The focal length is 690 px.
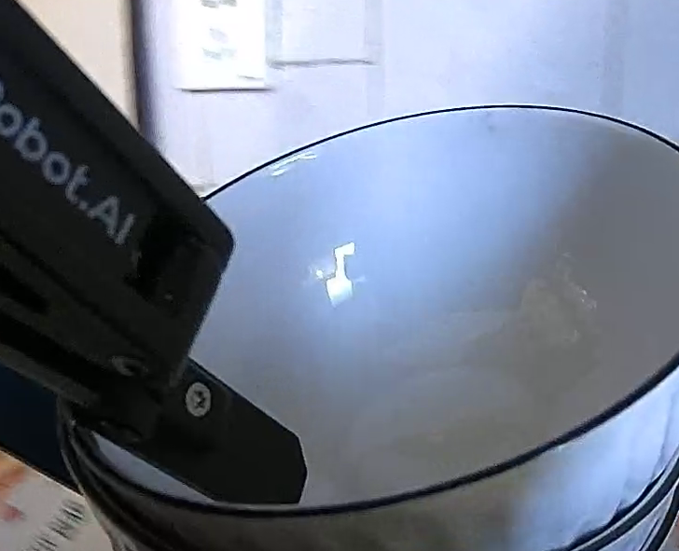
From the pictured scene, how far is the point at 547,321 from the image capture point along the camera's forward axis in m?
0.129

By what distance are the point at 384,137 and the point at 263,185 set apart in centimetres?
2.7

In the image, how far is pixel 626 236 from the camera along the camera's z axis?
11.4 cm

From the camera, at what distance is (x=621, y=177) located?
0.115 meters

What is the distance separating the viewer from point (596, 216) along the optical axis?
0.121 metres

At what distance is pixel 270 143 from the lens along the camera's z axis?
1.538 ft

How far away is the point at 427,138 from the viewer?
0.462ft

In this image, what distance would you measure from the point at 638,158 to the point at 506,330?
1.70 inches

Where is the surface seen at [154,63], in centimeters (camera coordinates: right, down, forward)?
(-13.6, -15.9, 48.8)

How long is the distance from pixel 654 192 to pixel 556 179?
0.072 ft

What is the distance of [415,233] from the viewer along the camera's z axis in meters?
0.144

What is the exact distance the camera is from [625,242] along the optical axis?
4.52 inches

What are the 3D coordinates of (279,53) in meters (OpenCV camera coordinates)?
(-0.040, -0.146, 0.441)

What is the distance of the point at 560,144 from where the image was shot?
4.91 inches

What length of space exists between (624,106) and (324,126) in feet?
0.613

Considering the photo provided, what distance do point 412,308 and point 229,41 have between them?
1.183ft

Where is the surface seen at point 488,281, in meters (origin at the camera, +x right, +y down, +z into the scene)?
(0.030, 0.001, 0.138)
